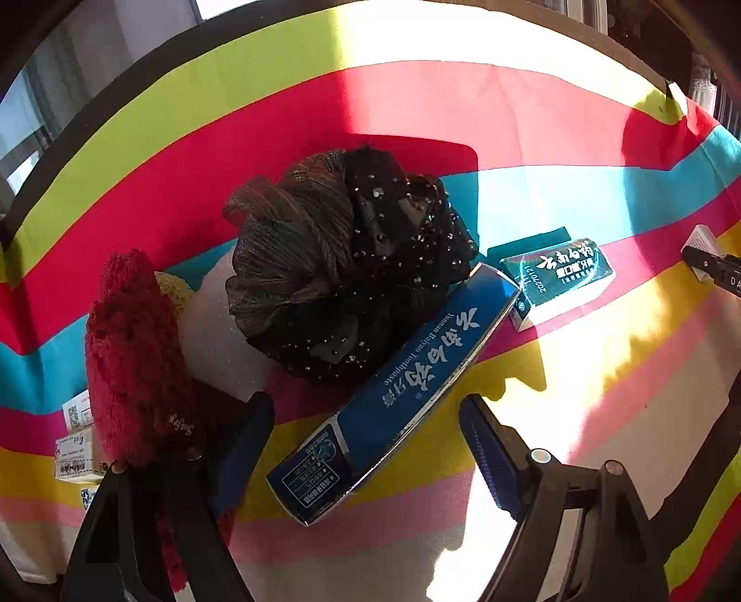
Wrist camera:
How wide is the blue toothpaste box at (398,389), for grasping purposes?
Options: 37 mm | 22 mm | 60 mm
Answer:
22 mm
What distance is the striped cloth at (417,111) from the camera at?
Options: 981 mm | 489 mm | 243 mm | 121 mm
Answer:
121 mm
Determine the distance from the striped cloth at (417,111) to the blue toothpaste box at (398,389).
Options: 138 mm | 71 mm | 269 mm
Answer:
138 mm
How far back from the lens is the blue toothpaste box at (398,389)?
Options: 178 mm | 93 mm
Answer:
93 mm
